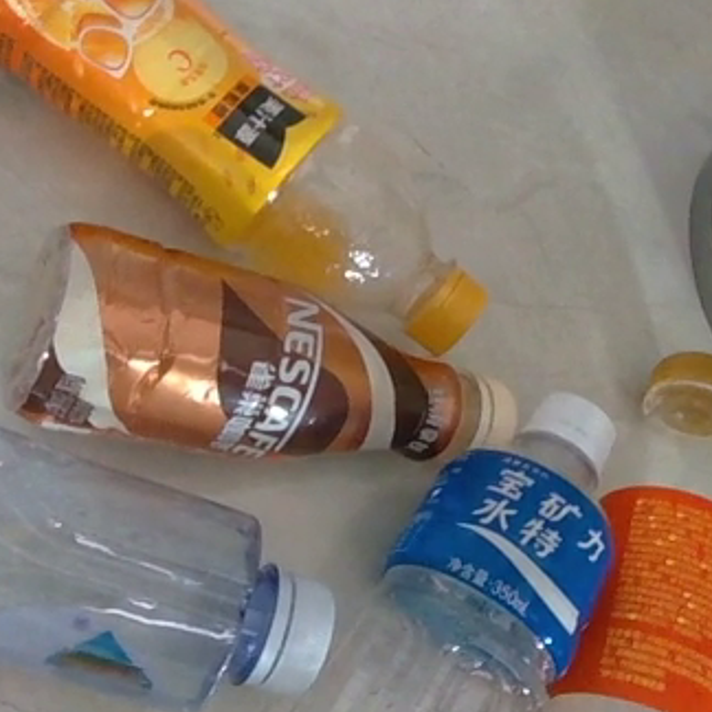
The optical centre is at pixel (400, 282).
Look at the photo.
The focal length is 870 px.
<question>Suppose the fingertips of the gripper sit at the origin. Along the camera axes, x forward, y right, z down, where is the orange-label bottle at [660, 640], in inches?</question>
<answer>(6.8, 3.1, 3.0)</answer>
